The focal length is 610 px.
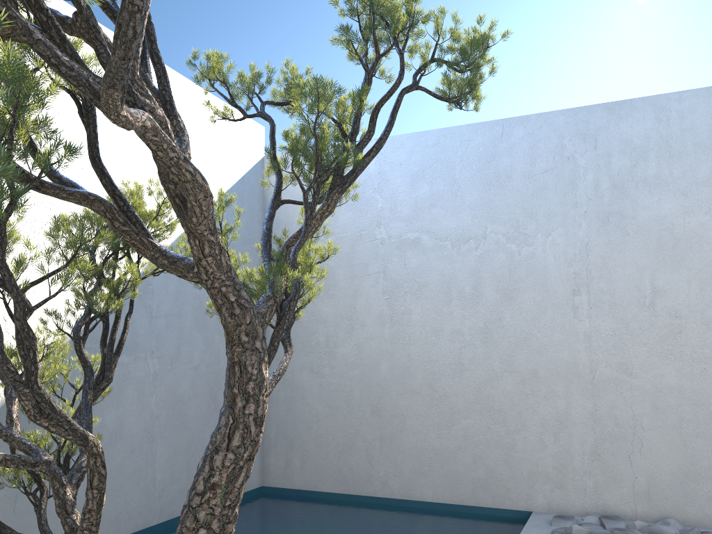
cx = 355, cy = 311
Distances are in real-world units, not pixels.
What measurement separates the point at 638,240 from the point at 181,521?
3.46 meters

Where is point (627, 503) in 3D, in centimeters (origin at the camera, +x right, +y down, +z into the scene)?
(174, 123, 394)

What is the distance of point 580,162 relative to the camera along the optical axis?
4.18 m

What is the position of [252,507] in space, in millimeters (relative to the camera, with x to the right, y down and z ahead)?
(-760, 1435, 4497)

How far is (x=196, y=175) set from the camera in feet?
5.12

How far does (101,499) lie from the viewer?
5.91 feet

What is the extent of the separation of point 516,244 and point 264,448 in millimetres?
2562

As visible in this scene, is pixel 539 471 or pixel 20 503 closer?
pixel 20 503

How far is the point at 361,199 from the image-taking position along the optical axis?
4.83 m

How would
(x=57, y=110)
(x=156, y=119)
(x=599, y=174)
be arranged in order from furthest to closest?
(x=599, y=174) > (x=57, y=110) > (x=156, y=119)

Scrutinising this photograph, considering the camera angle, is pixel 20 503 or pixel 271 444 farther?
pixel 271 444

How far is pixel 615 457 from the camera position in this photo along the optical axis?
3983 mm

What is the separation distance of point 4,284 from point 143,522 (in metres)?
2.69

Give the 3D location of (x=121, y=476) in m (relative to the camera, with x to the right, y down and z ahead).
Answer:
(-1.39, 0.97, 3.63)

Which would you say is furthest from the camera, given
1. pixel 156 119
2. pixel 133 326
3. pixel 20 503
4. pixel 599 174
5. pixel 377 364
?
pixel 377 364

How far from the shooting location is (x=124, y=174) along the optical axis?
374 cm

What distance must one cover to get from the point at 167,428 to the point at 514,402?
2.35 meters

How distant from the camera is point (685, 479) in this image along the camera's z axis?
12.5ft

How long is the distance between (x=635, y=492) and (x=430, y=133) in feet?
9.41

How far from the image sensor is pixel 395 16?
6.75 feet

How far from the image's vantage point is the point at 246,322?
5.86 feet

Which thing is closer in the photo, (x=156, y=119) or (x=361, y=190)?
(x=156, y=119)

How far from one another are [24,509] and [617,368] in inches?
139
